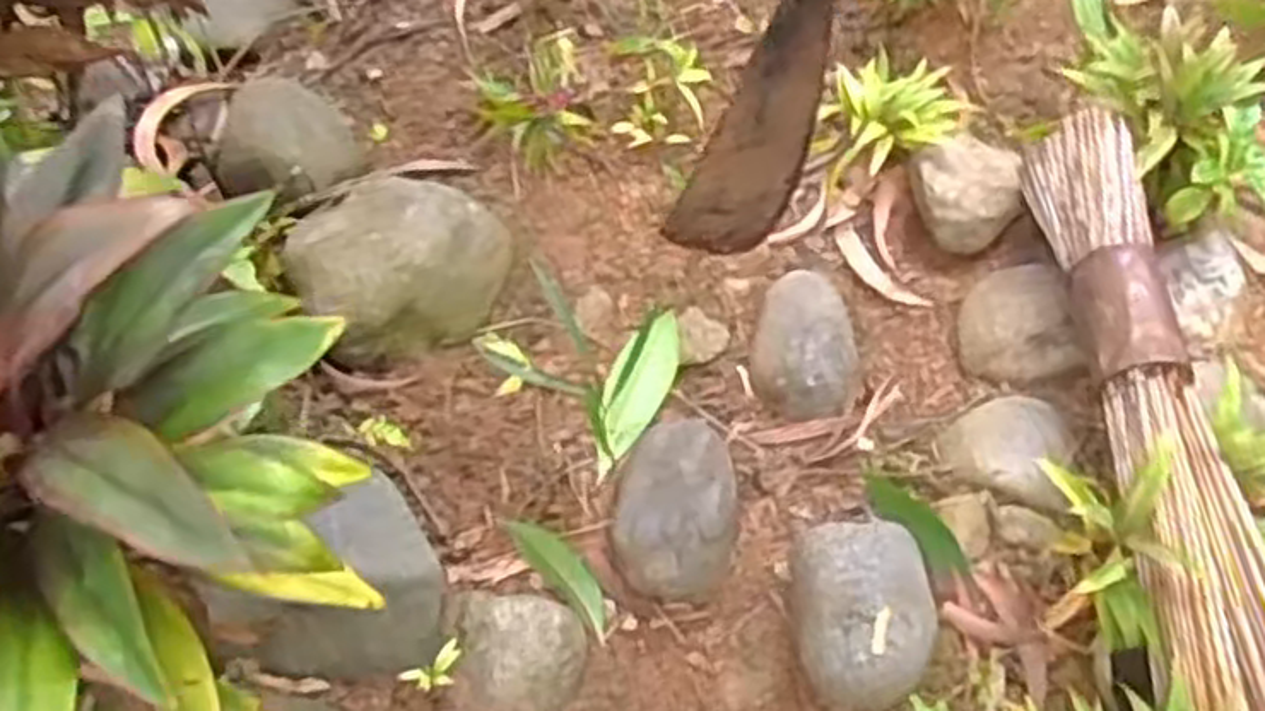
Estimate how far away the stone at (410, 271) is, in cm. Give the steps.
Edge pixels: (280, 260), (513, 260)
Actual size ≈ 15.2 cm
Apparent size = 513 - 280 = 233 px
Focal length ≈ 1180 px
Distance = focal length · actual size / apparent size = 1180 · 15.2 / 233 = 77.0 cm
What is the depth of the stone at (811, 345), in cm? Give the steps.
Edge pixels: (802, 269), (802, 421)
Actual size ≈ 9.9 cm
Apparent size = 421 - 269 = 152 px
Distance = focal length · actual size / apparent size = 1180 · 9.9 / 152 = 76.9 cm
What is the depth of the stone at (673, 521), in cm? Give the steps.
Edge pixels: (673, 419), (673, 601)
Actual size ≈ 11.0 cm
Apparent size = 601 - 419 = 182 px
Distance = focal length · actual size / apparent size = 1180 · 11.0 / 182 = 71.3 cm
